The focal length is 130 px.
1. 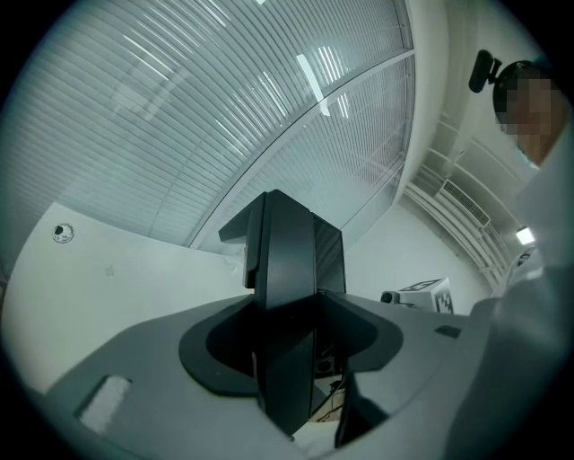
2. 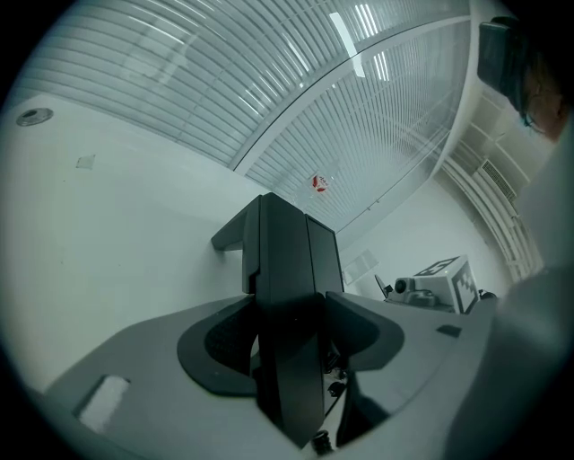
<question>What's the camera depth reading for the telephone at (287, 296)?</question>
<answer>95 mm</answer>
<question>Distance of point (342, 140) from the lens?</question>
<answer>441 mm</answer>
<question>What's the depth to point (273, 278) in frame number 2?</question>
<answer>92 mm</answer>
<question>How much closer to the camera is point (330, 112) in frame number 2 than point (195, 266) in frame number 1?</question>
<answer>107 mm</answer>
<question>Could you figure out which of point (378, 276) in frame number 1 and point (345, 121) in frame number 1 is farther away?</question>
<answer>point (378, 276) in frame number 1</answer>
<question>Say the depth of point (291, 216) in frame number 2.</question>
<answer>114 mm</answer>
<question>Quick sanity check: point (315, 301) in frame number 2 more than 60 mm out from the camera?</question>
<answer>yes</answer>
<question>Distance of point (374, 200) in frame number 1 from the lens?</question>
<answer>1385 mm</answer>
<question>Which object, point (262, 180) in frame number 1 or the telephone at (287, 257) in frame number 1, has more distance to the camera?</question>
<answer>point (262, 180) in frame number 1</answer>
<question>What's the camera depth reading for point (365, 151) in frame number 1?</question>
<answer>720 mm</answer>
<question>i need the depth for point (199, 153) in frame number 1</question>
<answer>323 mm</answer>
